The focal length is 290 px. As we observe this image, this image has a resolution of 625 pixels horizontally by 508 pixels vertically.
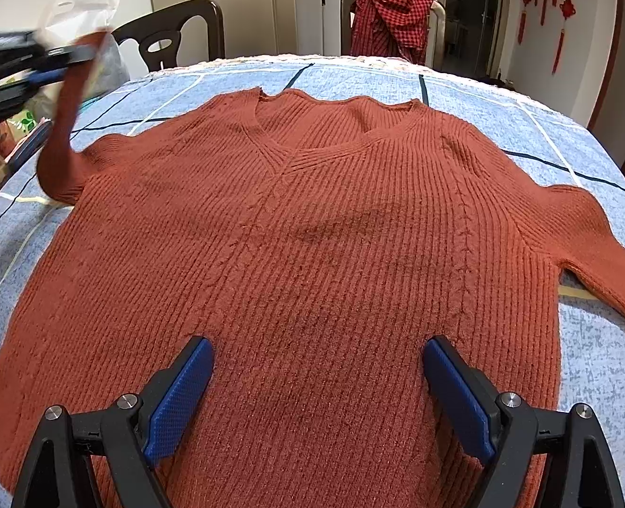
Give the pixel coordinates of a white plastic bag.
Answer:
[81, 11]

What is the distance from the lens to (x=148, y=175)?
0.20 m

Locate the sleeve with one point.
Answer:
(67, 124)

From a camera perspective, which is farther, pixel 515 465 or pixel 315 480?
pixel 315 480

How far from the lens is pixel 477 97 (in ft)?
0.99

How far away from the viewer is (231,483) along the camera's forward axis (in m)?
0.08

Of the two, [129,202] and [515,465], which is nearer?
[515,465]

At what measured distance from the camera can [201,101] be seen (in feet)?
1.02

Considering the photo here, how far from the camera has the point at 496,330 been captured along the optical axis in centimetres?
11.0

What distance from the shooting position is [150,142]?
238 mm

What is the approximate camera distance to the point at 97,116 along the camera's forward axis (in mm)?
360

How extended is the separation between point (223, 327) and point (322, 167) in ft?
0.40

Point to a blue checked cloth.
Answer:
[602, 371]

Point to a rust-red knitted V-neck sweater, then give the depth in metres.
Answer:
(318,238), 0.149 metres

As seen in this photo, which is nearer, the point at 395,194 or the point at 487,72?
the point at 395,194

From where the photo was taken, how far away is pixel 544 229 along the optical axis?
0.14m

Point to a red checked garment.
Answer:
[389, 14]

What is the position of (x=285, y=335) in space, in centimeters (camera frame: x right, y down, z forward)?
(-1.1, 3.3, 11.6)

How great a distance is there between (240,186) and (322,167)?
0.06 metres

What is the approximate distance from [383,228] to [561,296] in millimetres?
117

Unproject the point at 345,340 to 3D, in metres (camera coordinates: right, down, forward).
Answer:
(0.013, 0.034, 0.113)

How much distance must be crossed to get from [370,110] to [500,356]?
22.4cm
